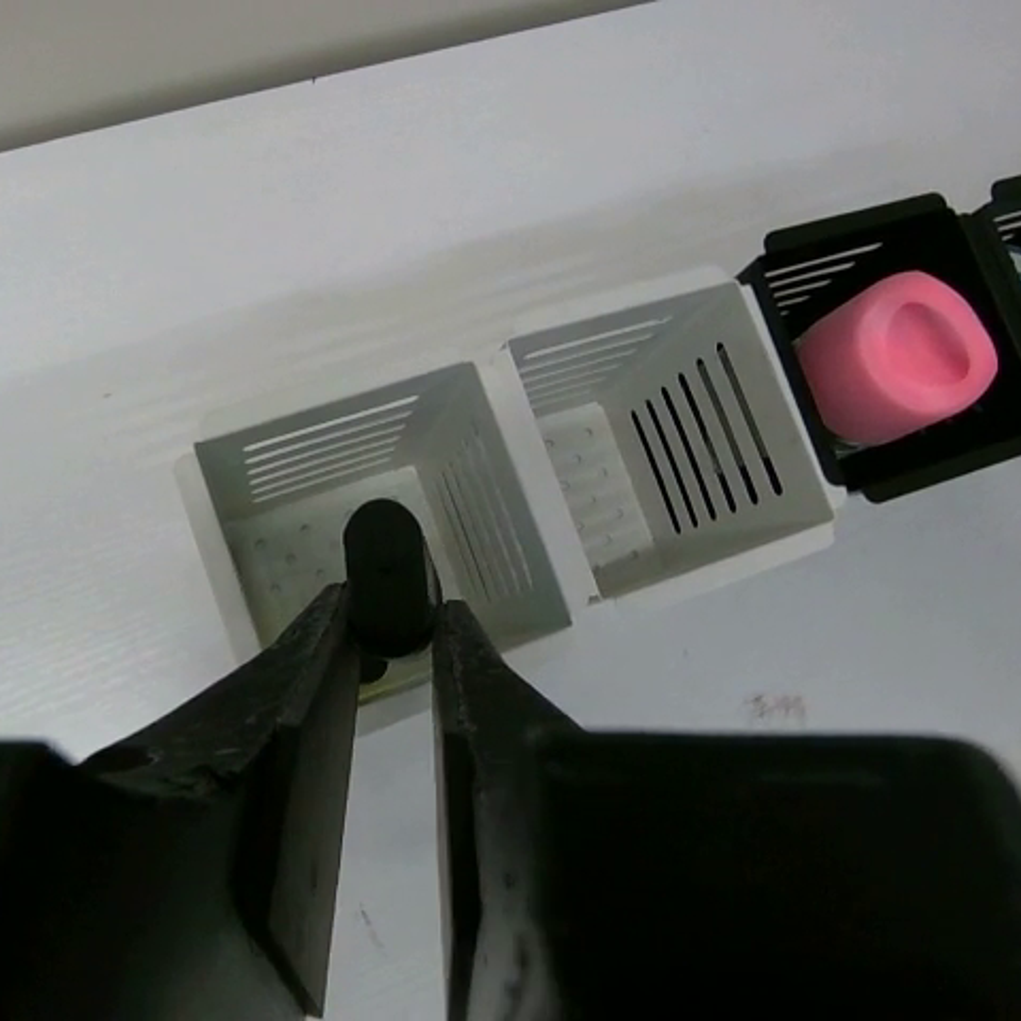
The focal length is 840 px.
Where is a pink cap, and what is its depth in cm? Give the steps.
Pixel: (902, 356)
Opposite edges: (863, 292), (928, 423)
Size in the image = √((928 - 863)² + (423 - 292)²) = 146 px
True size ≈ 4.0 cm
Distance = focal length × true size / size in the image = 840 × 4.0 / 146 = 23.0 cm
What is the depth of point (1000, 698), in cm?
34.6
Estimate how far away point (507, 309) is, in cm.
34.4
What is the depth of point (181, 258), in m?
0.32
